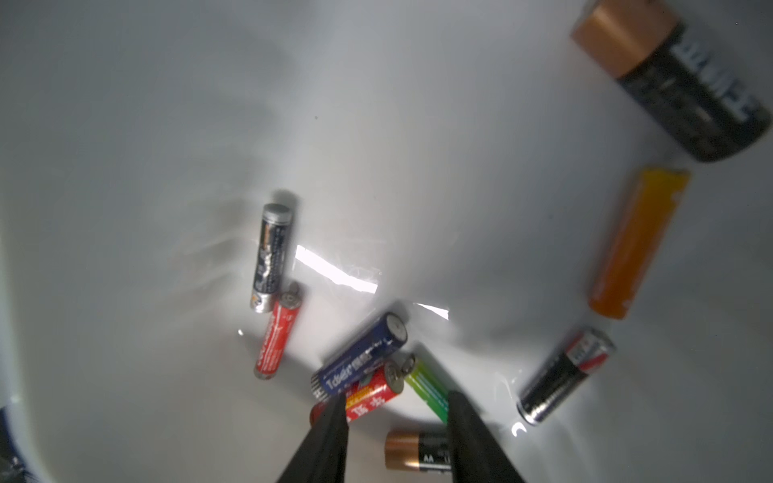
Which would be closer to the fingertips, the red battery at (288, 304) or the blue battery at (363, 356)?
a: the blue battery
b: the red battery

a: the blue battery

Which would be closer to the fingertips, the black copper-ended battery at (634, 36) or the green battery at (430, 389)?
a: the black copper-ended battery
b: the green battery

b: the green battery

